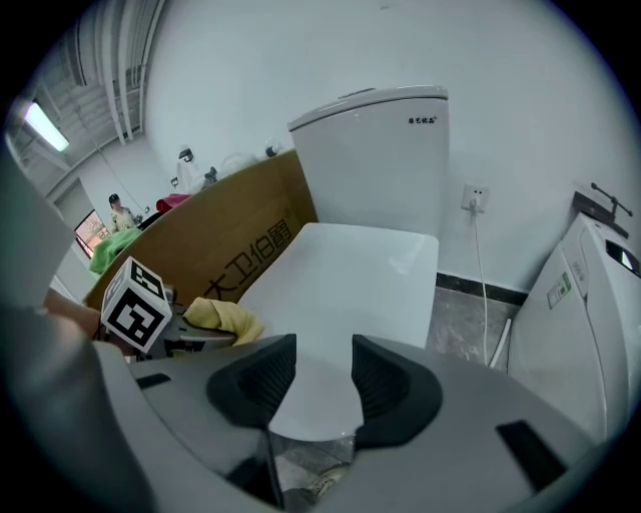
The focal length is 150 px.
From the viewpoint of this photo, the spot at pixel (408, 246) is 28.4 cm away.
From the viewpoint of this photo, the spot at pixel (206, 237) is 32.2 cm away.
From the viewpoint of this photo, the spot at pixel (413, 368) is 5.7 cm away.
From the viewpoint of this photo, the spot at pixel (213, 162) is 92.3 cm away.
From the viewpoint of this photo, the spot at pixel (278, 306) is 29.5 cm away.
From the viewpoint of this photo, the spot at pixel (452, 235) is 46.2 cm away.
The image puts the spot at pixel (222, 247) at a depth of 36.3 cm.
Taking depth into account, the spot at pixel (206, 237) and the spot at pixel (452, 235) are 78.9 cm apart.
